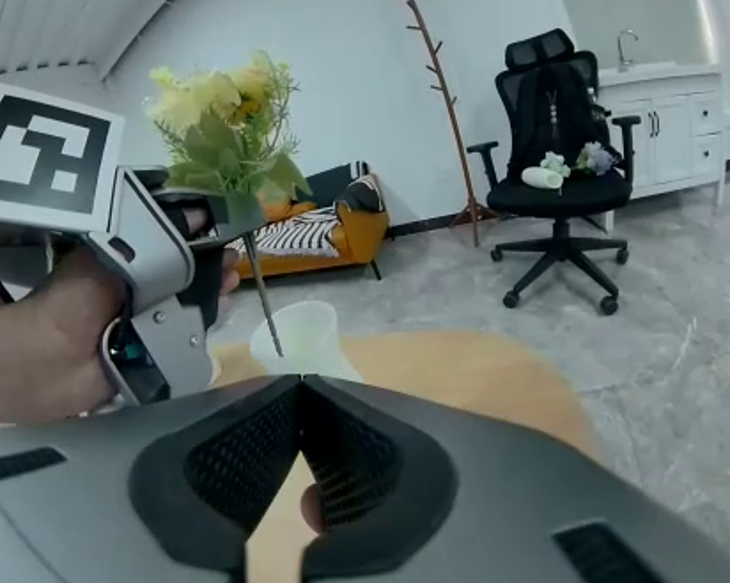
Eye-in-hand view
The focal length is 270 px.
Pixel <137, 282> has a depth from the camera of 8.8 cm.
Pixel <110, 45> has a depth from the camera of 123.0 cm.
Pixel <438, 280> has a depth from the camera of 140.4 cm.
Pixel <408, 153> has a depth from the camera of 164.8 cm.
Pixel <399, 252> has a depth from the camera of 178.9 cm.
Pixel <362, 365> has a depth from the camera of 47.9 cm.
